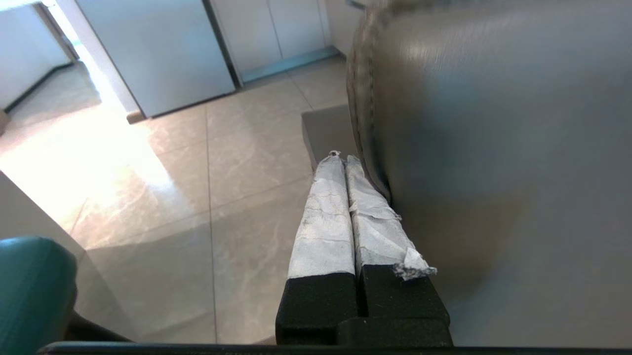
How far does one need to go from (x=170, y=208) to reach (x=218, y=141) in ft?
1.732

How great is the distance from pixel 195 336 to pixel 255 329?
7.16 inches

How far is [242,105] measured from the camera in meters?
2.129

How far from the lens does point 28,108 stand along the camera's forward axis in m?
3.015

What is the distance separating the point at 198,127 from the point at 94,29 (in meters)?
0.801

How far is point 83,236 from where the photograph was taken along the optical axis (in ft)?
4.582

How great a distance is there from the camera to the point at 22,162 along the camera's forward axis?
2113 mm

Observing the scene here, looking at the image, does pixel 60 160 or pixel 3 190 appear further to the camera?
pixel 60 160

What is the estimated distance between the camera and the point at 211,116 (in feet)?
6.859

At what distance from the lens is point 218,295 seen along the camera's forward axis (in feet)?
3.424

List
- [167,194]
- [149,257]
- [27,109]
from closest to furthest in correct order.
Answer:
[149,257], [167,194], [27,109]

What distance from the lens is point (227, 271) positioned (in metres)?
1.111

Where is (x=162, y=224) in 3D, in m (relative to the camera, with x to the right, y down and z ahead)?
(-0.659, 0.183, 1.367)

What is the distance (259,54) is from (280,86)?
11.98 inches

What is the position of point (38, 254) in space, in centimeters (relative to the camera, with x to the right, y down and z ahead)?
(-34.1, 9.0, 38.9)

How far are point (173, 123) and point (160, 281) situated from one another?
4.276ft

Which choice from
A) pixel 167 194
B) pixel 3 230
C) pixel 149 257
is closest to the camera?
pixel 3 230

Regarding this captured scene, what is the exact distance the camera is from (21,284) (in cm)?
35.3

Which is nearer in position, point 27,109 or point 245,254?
point 245,254

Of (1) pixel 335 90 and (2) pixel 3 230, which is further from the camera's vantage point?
(1) pixel 335 90

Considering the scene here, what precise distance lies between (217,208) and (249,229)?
21.8 centimetres

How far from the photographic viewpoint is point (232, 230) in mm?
1259

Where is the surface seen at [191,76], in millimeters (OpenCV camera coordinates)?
(-841, -711, 2152)
